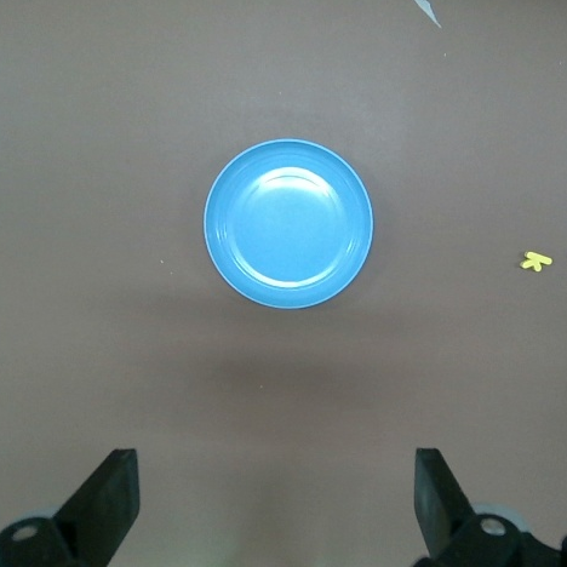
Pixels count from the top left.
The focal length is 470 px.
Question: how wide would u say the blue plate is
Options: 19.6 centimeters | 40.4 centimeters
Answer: 19.6 centimeters

